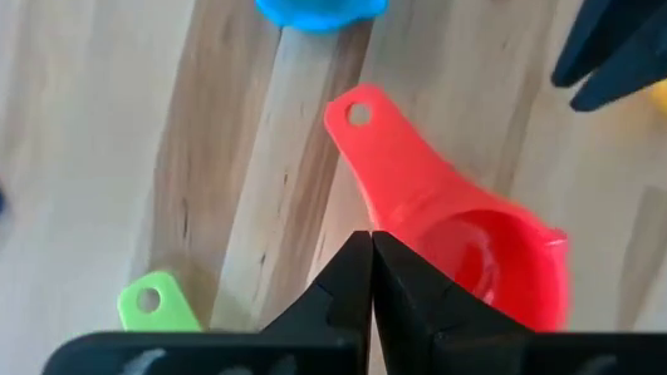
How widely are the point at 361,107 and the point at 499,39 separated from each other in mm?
103

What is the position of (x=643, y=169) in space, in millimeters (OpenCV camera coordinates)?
(184, -10, 236)

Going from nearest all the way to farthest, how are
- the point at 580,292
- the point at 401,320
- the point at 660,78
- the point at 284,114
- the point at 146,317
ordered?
the point at 401,320 < the point at 660,78 < the point at 146,317 < the point at 284,114 < the point at 580,292

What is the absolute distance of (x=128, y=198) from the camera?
201mm

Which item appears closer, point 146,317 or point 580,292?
point 146,317

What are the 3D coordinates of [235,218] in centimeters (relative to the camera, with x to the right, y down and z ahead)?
(-5.0, 1.6, 20.9)

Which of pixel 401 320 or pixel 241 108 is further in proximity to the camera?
pixel 241 108

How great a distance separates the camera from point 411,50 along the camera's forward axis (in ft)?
0.698

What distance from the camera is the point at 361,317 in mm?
63

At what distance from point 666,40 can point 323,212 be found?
0.154 m

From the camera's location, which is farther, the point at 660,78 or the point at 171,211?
the point at 171,211

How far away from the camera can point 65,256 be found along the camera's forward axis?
200 mm

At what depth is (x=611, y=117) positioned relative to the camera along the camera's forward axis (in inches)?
9.08

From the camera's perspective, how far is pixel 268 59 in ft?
0.669

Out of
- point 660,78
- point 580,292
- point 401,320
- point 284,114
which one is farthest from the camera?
point 580,292

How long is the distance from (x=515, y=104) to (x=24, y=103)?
24.9cm

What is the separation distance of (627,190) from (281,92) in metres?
0.208

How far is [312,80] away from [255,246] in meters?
0.090

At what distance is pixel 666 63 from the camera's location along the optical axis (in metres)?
0.132

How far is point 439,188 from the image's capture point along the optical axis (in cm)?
16.2

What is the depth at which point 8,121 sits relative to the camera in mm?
191

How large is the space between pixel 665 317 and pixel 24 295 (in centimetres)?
35.9

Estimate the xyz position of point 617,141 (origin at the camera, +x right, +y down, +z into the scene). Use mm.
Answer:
(165, -27, 232)
